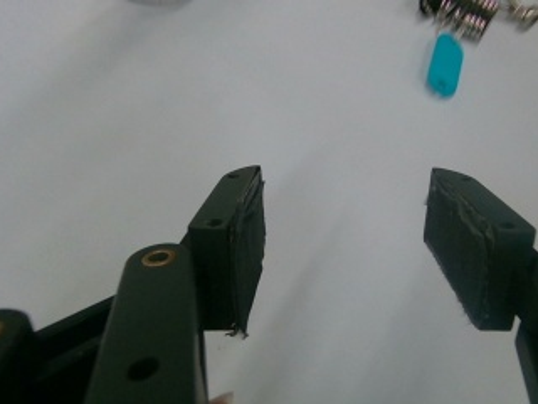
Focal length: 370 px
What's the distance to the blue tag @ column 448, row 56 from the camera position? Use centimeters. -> Somewhere near 22.3 centimeters.
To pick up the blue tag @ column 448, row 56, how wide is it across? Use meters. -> roughly 0.019 meters
